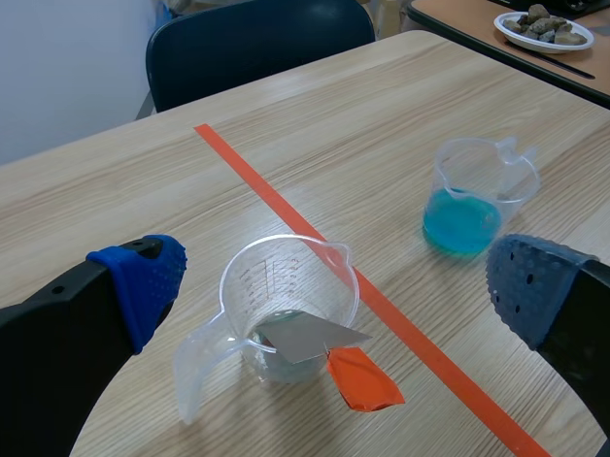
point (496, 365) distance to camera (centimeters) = 32
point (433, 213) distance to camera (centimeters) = 38
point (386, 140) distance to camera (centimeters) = 52
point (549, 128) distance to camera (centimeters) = 55
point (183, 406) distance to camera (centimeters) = 28
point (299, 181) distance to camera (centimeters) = 46
